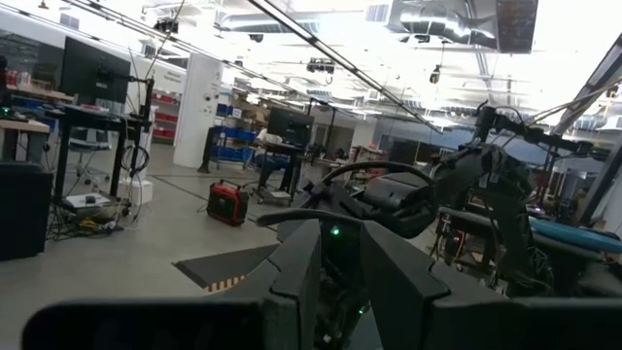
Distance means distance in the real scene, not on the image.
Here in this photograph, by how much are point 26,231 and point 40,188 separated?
27.9cm

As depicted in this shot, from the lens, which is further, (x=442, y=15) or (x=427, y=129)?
(x=427, y=129)

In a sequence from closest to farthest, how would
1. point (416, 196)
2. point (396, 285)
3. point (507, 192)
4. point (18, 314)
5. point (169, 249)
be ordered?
point (396, 285) < point (416, 196) < point (507, 192) < point (18, 314) < point (169, 249)

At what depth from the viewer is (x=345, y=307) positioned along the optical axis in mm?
305

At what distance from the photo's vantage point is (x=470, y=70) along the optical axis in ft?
14.54

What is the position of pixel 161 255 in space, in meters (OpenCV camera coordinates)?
(-1.107, 0.561, 2.279)

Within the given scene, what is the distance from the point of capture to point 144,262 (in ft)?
7.05

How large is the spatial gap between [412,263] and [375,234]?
0.066 ft

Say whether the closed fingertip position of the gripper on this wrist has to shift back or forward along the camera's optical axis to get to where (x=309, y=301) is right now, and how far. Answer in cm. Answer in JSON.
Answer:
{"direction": "back", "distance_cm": 5.0}

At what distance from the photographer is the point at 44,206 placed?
198.7 cm

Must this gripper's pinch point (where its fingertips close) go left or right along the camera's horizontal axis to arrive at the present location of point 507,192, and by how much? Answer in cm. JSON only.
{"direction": "right", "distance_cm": 30.2}

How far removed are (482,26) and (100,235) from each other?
165.52 inches

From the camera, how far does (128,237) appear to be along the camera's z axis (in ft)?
8.04

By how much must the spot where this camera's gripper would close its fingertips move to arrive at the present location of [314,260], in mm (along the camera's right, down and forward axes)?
(-10, 0, -35)

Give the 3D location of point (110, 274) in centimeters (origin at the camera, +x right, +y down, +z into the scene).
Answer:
(-126.0, 59.7, 192.8)

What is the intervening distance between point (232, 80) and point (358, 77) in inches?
82.52

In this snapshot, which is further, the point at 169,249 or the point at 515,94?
the point at 515,94

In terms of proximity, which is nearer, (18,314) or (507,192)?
(507,192)

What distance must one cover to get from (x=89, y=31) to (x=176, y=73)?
123.6cm

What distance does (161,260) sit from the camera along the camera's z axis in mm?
2216

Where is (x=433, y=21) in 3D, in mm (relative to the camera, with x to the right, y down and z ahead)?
(1340, -1745, 3487)

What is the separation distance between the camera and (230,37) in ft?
16.72

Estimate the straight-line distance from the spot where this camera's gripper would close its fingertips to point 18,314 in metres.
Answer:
2.09

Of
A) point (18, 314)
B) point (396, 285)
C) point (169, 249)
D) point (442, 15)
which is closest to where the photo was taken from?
point (396, 285)

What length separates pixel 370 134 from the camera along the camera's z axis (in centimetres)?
501.3

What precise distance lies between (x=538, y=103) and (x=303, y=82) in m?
3.54

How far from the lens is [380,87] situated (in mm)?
4872
